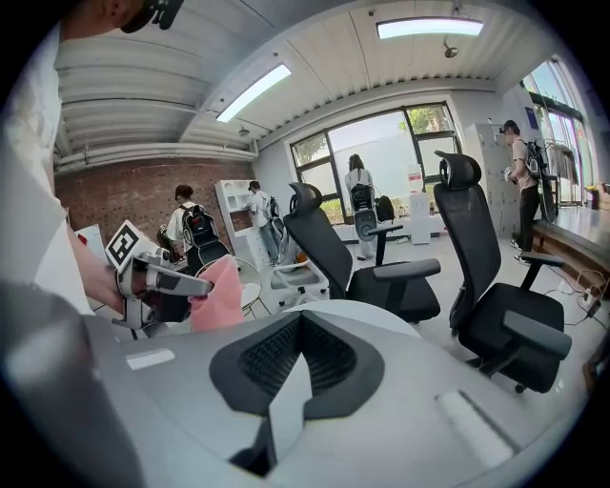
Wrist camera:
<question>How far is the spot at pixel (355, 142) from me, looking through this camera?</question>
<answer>2.62m</answer>
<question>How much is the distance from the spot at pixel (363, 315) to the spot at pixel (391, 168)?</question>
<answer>3.13m</answer>
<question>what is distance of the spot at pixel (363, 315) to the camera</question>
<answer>0.37m</answer>
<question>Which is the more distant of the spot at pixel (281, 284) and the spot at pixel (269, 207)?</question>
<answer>the spot at pixel (269, 207)</answer>
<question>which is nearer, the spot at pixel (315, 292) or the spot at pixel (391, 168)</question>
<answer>the spot at pixel (315, 292)</answer>
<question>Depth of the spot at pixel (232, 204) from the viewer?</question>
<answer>2.92m</answer>
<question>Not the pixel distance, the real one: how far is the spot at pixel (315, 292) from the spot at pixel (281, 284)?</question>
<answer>0.55m</answer>
